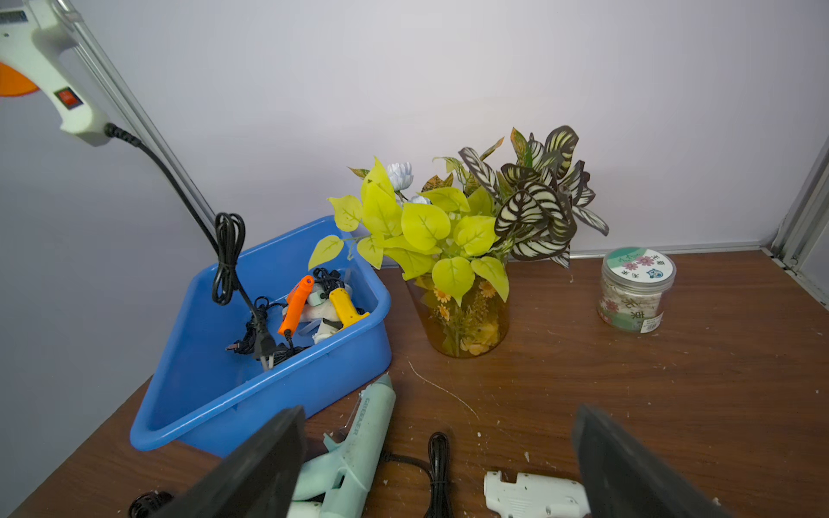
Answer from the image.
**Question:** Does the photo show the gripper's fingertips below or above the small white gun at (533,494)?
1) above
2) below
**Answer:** 1)

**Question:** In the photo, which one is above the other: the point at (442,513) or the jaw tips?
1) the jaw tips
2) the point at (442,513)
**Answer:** 1)

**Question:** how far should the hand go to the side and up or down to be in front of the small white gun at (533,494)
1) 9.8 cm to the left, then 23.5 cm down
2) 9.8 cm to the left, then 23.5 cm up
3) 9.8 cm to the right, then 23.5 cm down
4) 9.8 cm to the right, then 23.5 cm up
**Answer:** 3)

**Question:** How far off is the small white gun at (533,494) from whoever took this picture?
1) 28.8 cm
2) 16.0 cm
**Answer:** 1)

